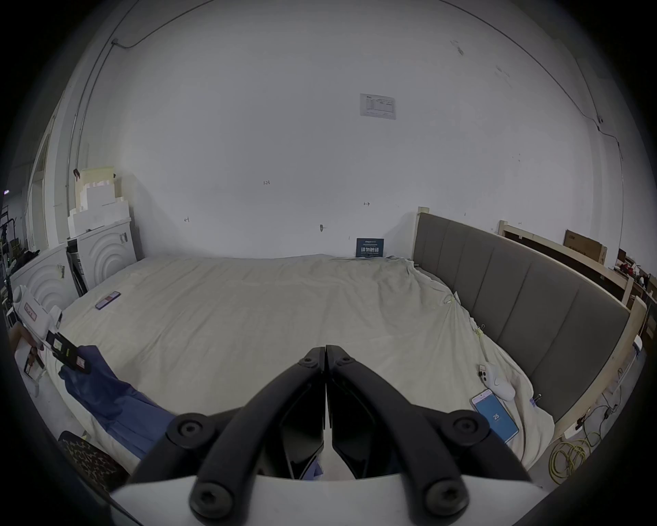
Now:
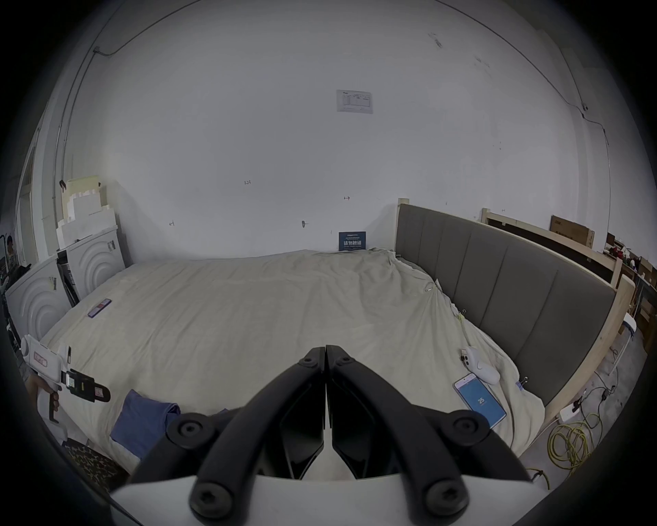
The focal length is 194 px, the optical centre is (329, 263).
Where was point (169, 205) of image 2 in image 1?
[185, 201]
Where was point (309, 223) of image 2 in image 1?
[327, 227]
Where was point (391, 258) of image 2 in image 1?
[409, 268]
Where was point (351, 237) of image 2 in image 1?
[368, 243]
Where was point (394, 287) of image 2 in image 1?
[413, 297]
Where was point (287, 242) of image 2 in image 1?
[304, 245]
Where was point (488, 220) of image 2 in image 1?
[505, 233]
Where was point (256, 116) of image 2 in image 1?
[277, 117]
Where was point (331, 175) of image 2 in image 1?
[351, 179]
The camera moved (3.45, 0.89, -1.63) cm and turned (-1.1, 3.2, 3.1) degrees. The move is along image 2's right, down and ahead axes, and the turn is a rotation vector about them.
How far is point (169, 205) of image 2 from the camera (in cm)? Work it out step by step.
In image 1: (185, 201)
Lens distortion: too large to triangulate
Depth ≈ 104.4 cm
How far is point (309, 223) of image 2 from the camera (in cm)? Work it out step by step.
In image 1: (327, 227)
Lens distortion: small
Corrected for the turn = (327, 227) rotated by (1.1, -3.2, -3.1) degrees = (314, 223)
Disparity in x = 314 - 309 = 5 px, too small to triangulate
Depth ≈ 120.1 cm
